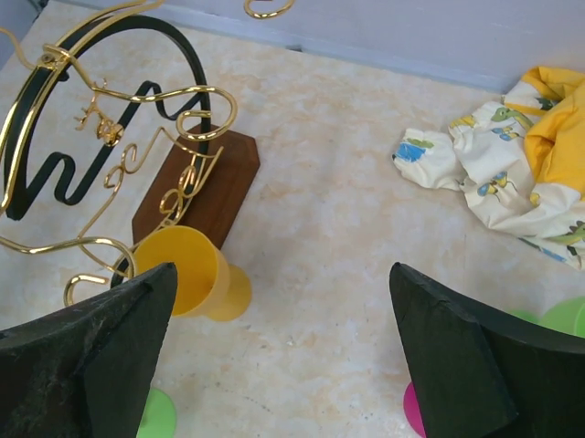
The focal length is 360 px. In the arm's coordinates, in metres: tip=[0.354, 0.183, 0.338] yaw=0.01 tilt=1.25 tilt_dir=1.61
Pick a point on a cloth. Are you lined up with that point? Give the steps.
Cloth: at (513, 157)
Going straight down, the gripper lands at: (309, 333)
Gap right in the picture ≈ 0.248 m
Gap up in the picture ≈ 0.192 m
Picture right, in the arm's axes = (cos(yaw), sin(yaw)) = (cos(0.01), sin(0.01)) = (1.000, 0.010)
Picture up, in the arm's axes = (-sin(yaw), cos(yaw)) = (-0.010, 1.000)
Move = gap right × picture right + gap up × picture up = 0.248 × (1.000, 0.010) + 0.192 × (-0.010, 1.000) = (0.246, 0.194) m
Target = tip + move = (0.354, 0.183) + (0.246, 0.194) = (0.600, 0.377) m
Length of the move = √(0.246² + 0.194²) = 0.313 m
Lined up (within 0.02 m)? 0.313 ≥ 0.02, so no
